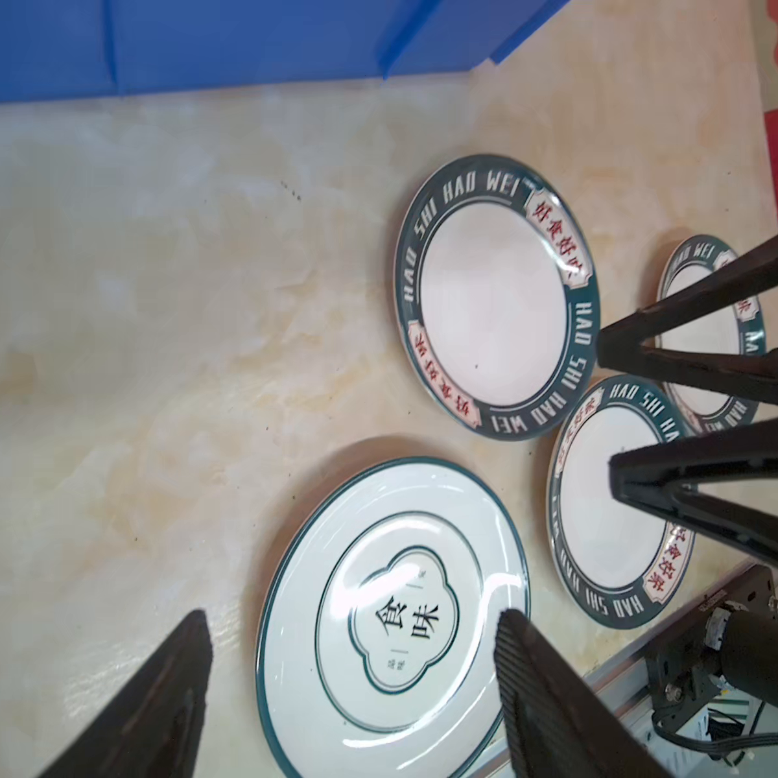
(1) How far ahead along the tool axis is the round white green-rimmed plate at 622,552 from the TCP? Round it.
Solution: About 19 cm.
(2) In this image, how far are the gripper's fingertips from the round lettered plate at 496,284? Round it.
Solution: Close to 27 cm.
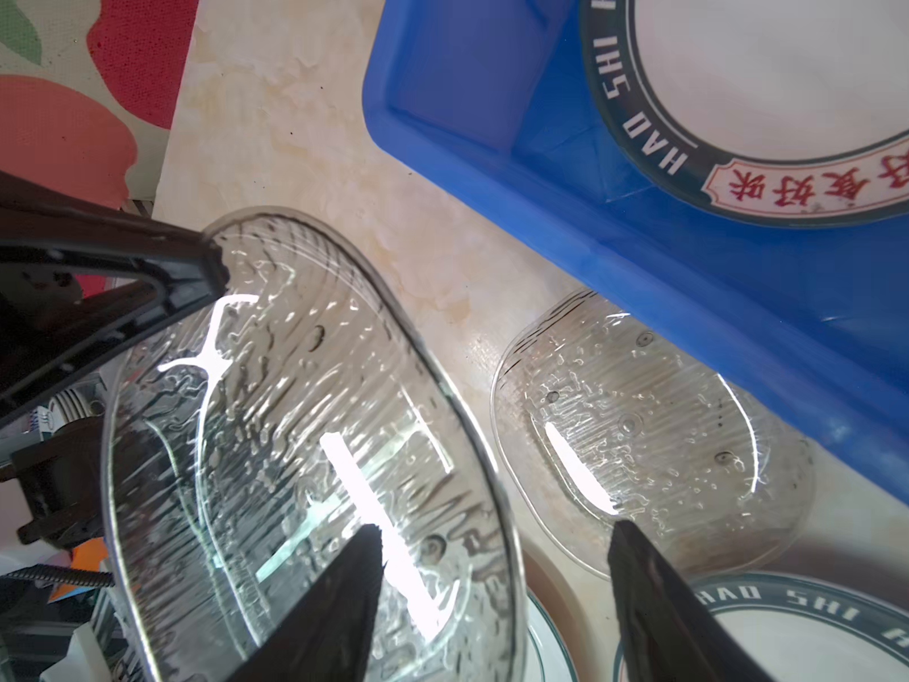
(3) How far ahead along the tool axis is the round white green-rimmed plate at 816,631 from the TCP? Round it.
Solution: About 4 cm.
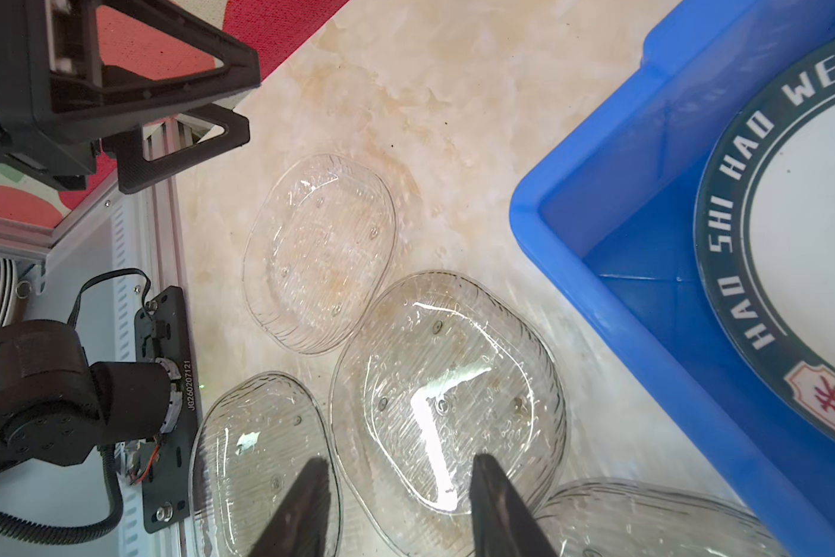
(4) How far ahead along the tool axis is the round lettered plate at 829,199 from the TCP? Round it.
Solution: About 10 cm.
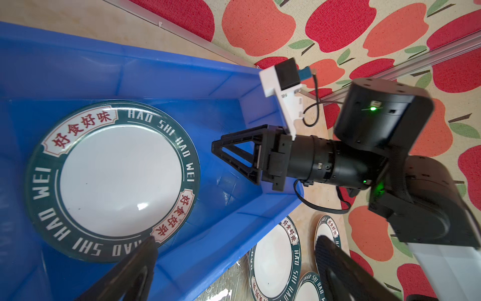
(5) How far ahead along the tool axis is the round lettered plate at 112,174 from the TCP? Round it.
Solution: About 11 cm.
